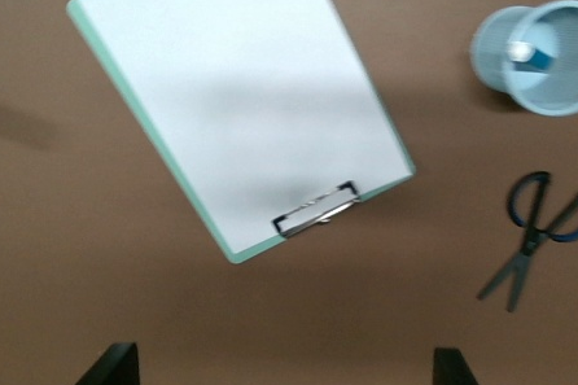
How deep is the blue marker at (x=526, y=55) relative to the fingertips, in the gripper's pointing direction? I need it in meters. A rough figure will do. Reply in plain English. Along the gripper's pointing direction, the blue marker at (x=526, y=55) lies ahead of the fingertips by 0.26 m.
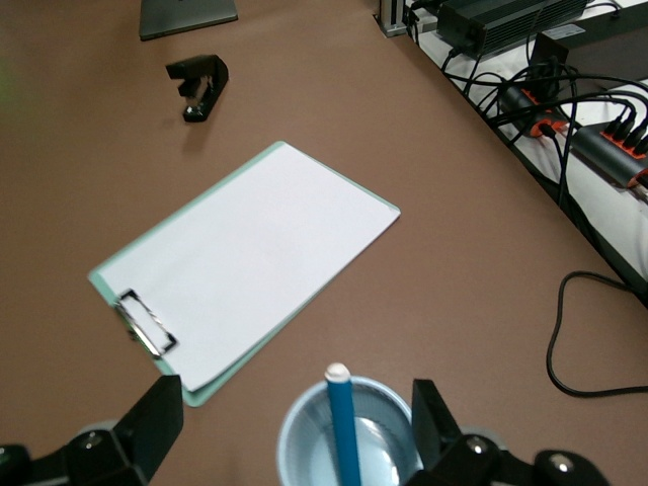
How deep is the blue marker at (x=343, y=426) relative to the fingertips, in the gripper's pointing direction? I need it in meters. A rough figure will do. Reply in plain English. Along the gripper's pointing direction, the blue marker at (x=343, y=426) lies ahead of the fingertips by 0.07 m.
